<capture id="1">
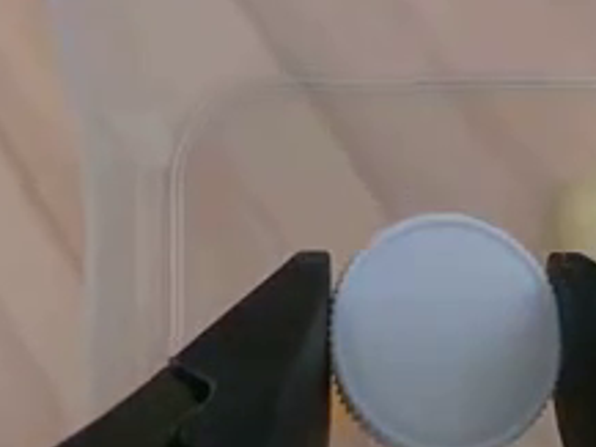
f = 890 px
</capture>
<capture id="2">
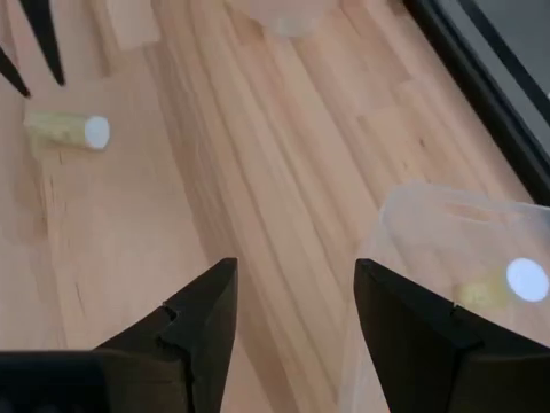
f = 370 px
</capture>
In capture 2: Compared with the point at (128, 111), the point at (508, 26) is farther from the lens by 113.7 cm.
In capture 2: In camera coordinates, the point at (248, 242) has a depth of 29.1 cm.
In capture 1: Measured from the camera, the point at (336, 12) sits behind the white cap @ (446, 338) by 8.9 cm.
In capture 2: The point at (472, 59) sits 35.1 cm from the camera.
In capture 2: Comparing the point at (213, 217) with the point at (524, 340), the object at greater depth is the point at (213, 217).
